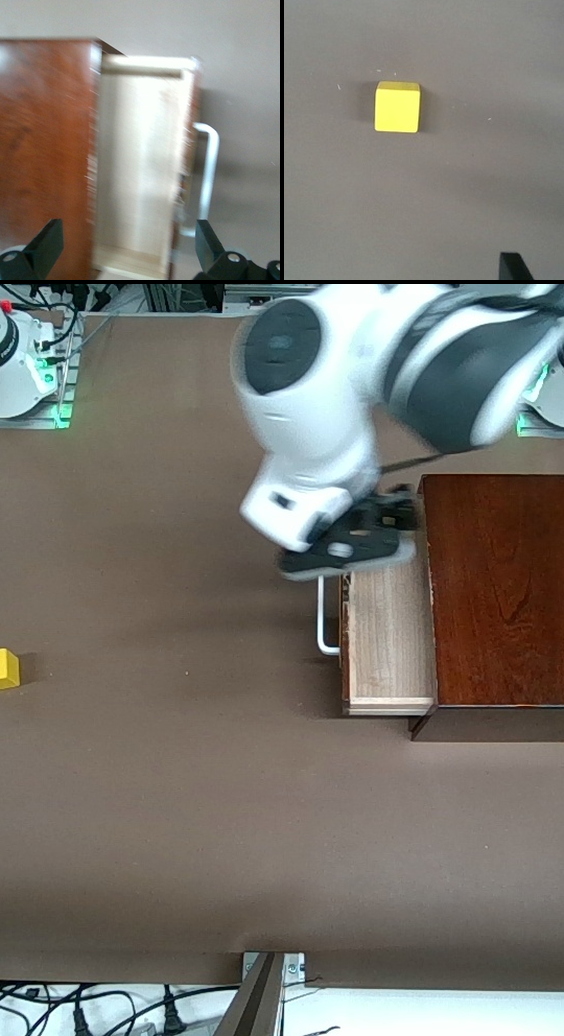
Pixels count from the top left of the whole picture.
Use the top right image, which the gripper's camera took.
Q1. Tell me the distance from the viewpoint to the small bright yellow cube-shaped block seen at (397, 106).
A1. about 446 millimetres

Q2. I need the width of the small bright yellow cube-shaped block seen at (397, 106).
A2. about 52 millimetres

